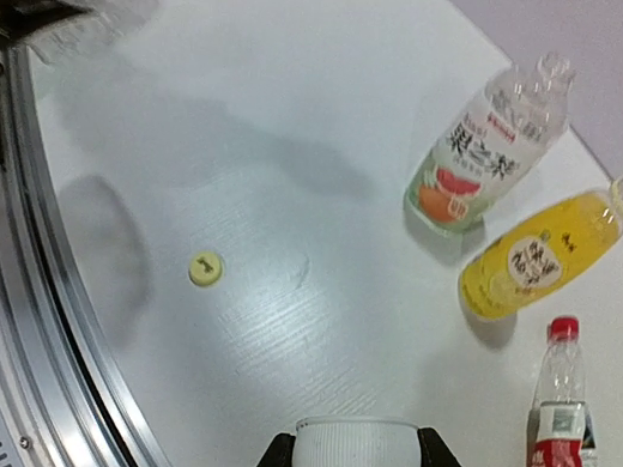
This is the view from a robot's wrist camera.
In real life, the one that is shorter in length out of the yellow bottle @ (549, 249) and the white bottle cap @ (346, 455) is the white bottle cap.
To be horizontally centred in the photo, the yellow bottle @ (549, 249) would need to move left.
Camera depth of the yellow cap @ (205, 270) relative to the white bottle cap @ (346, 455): farther.
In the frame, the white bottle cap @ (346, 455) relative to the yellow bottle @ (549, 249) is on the left.
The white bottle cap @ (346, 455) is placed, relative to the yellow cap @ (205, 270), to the right in this shot.
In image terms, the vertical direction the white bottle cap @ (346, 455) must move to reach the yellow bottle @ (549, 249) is up.
